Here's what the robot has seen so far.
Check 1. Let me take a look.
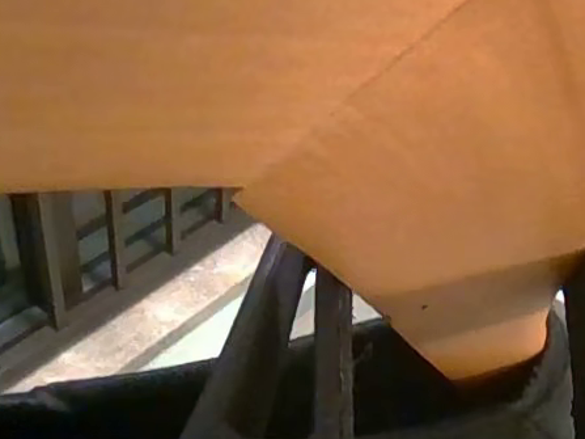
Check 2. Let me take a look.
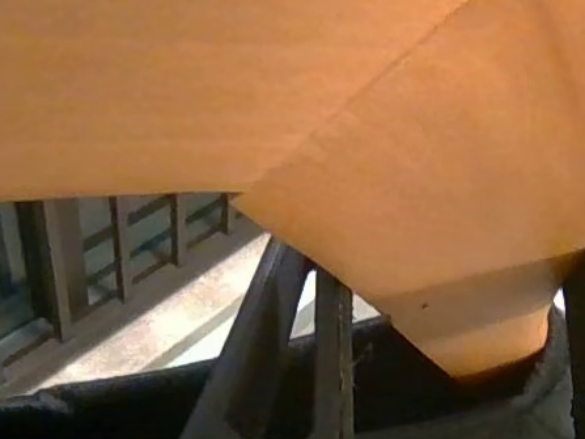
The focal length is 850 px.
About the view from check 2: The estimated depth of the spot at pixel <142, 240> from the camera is 1.5 m.
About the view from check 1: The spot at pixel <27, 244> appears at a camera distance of 1.4 m.
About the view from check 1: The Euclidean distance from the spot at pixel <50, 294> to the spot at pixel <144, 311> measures 0.2 m.
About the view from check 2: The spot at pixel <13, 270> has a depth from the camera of 1.4 m.
